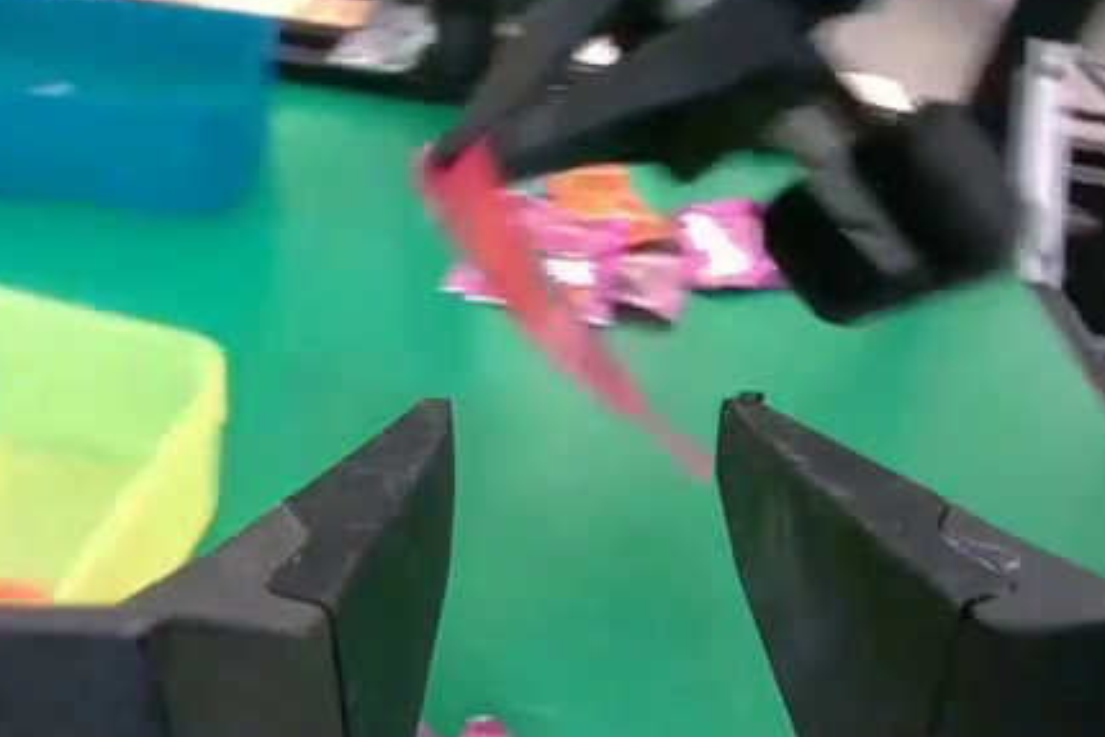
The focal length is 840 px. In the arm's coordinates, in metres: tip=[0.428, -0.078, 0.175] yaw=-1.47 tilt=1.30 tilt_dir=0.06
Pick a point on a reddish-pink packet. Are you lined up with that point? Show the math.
Reddish-pink packet: pixel (720, 227)
Spot straight below the gripper: below the picture
Offset right in the picture ≈ 0.131 m
Offset up in the picture ≈ 0.330 m
Picture right, in the arm's axes = (cos(yaw), sin(yaw)) = (cos(-1.47), sin(-1.47)) = (0.101, -0.995)
Picture up, in the arm's axes = (-sin(yaw), cos(yaw)) = (0.995, 0.101)
Move = offset right × picture right + offset up × picture up = 0.131 × (0.101, -0.995) + 0.330 × (0.995, 0.101) = (0.342, -0.097) m
Target = tip + move = (0.428, -0.078) + (0.342, -0.097) = (0.770, -0.175) m
Distance to move = √(0.342² + (-0.097)²) = 0.355 m
Lined up (within 0.02 m)? 0.355 ≥ 0.02, so no
